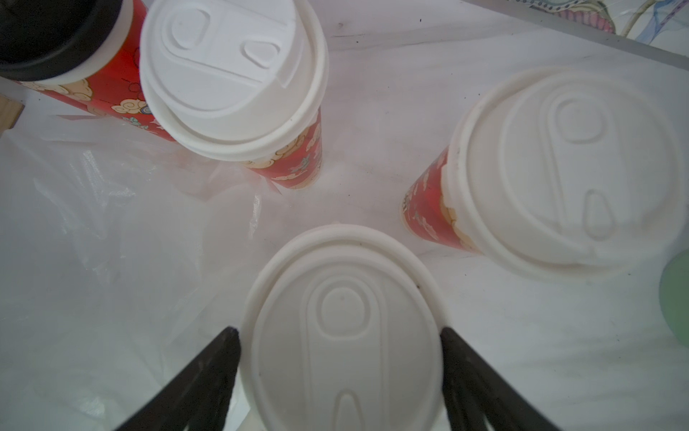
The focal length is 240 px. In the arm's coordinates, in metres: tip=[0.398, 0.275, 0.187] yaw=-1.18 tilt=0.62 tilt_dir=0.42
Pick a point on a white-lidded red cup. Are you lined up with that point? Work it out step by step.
White-lidded red cup: at (551, 189)
Spot straight below the gripper: (338, 344)
Gap right in the image ≈ 0.081 m
Gap up in the image ≈ 0.055 m
Image right, in the arm's axes = (cos(yaw), sin(yaw)) = (cos(-1.18), sin(-1.18)) = (0.381, -0.925)
Image up, in the arm's axes = (-sin(yaw), cos(yaw)) = (0.925, 0.381)
Move = gap right * image right + gap up * image up = 0.081 * (0.381, -0.925) + 0.055 * (0.925, 0.381) = (0.082, -0.054) m
Goal = tip + move = (0.398, 0.275) + (0.082, -0.054) = (0.480, 0.221) m
Distance to move = sqrt(0.082^2 + (-0.054)^2) = 0.098 m
Lined up (within 0.02 m)? 0.098 >= 0.02, so no
